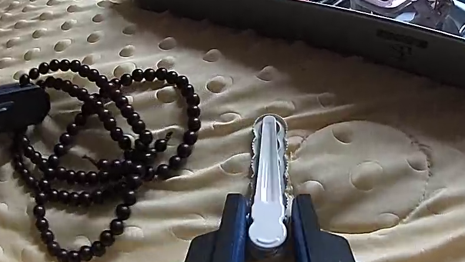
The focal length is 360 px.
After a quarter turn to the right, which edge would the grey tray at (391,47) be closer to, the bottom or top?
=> Bottom
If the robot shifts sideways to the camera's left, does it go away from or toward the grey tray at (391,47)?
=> Away from
